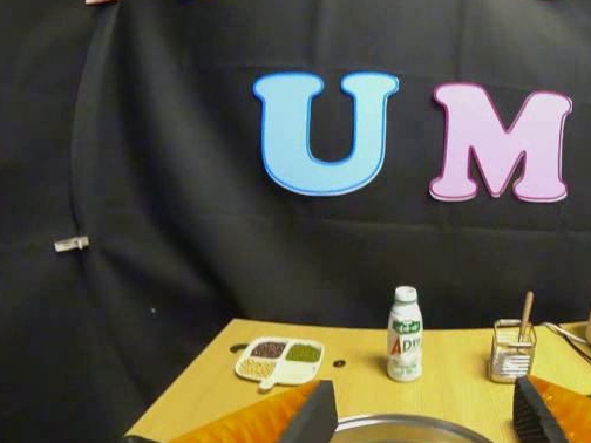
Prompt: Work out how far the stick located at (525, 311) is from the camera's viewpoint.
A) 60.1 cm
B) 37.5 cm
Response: A)

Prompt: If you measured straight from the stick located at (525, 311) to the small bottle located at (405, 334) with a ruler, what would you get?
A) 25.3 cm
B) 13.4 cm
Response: A)

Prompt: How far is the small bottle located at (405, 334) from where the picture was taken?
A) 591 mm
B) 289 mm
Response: A)

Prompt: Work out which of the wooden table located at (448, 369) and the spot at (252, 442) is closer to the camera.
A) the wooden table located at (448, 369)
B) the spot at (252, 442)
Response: B)

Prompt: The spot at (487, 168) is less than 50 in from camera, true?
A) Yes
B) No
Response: A)

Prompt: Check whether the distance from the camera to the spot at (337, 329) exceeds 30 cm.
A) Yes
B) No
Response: A)

